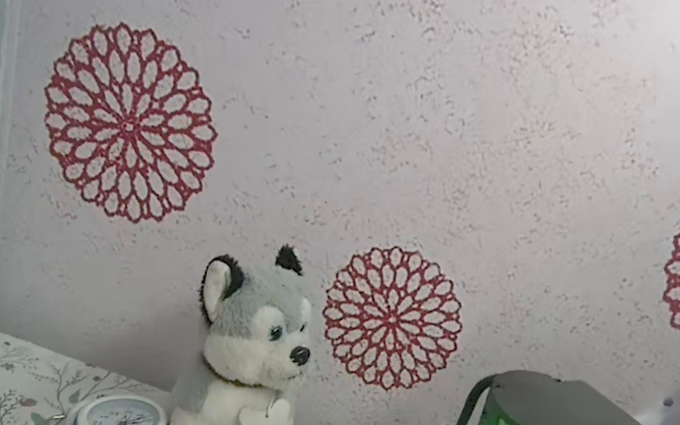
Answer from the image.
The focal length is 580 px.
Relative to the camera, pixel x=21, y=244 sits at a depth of 0.785 meters.
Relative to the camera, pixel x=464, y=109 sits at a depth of 0.654 meters.
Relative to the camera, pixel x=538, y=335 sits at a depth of 0.661 meters.
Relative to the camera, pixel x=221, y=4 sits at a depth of 0.701 meters.
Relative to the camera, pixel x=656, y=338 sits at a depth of 0.634 meters.
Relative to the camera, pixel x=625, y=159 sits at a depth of 0.622 meters.
